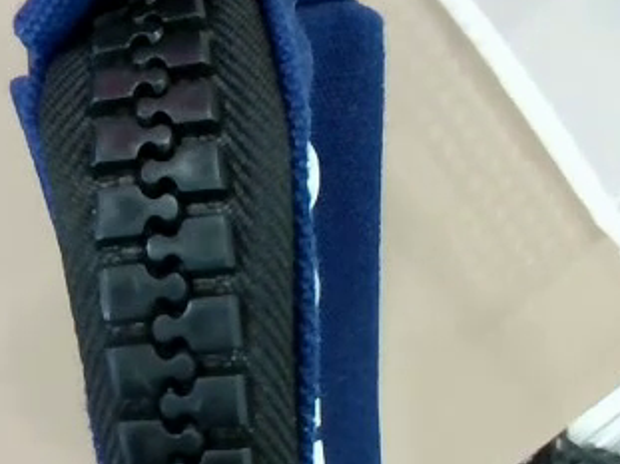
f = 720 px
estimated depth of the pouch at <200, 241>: 0.070 m
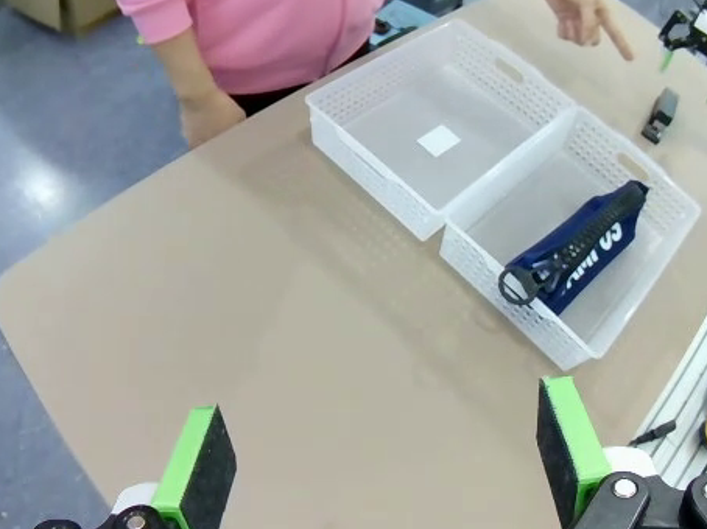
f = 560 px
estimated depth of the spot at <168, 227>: 0.610 m
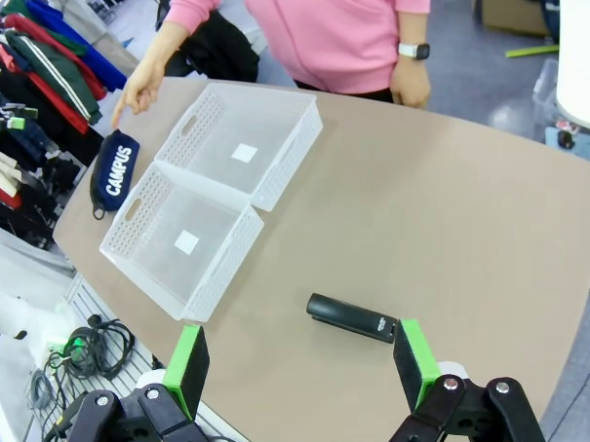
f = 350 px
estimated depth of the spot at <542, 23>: 1.448 m
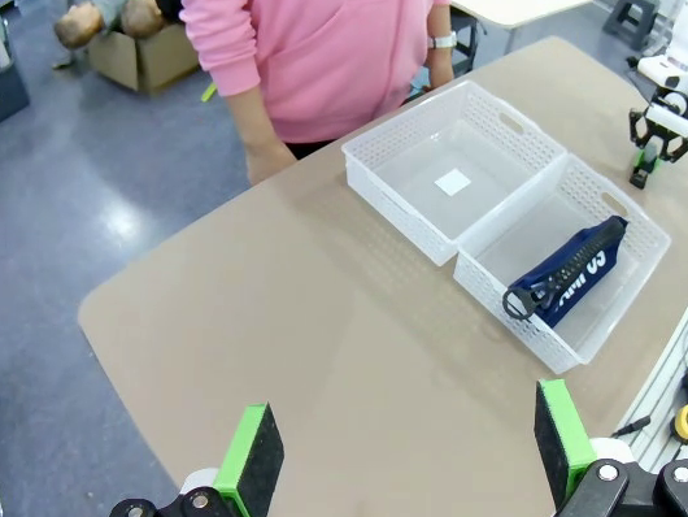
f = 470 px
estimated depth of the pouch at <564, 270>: 0.528 m
